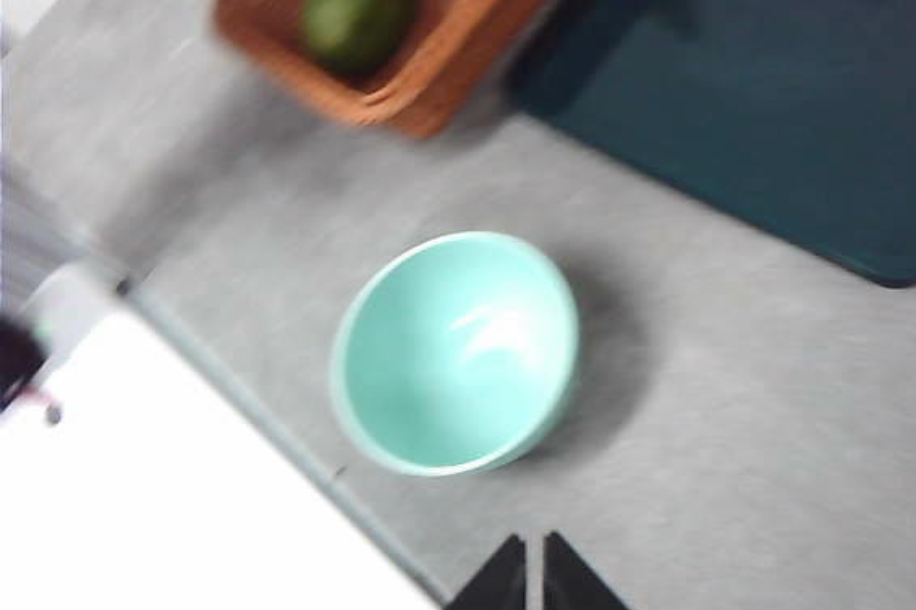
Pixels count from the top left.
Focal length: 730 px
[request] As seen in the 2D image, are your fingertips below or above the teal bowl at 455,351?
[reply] In the 2D image, the fingertips are below the teal bowl at 455,351.
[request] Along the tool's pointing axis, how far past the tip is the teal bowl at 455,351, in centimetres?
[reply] That'd be 26.8 centimetres.
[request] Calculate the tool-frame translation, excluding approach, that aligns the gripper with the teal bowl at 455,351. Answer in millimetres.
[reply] Shift 41 millimetres left and 54 millimetres down.
